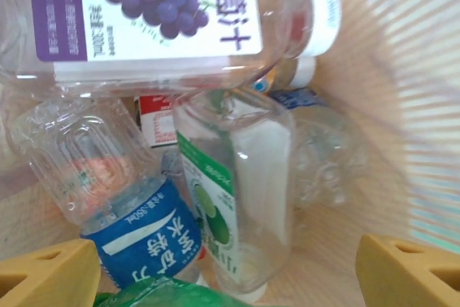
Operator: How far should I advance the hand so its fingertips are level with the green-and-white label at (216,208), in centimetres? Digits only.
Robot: 7.0
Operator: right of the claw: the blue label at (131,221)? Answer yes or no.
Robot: no
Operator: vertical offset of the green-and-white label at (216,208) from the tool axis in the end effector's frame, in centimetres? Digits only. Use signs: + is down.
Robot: 4.2
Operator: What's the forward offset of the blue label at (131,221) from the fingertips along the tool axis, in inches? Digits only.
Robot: 2.1
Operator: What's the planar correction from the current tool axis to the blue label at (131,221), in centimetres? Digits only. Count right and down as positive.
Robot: -4.6, 3.7
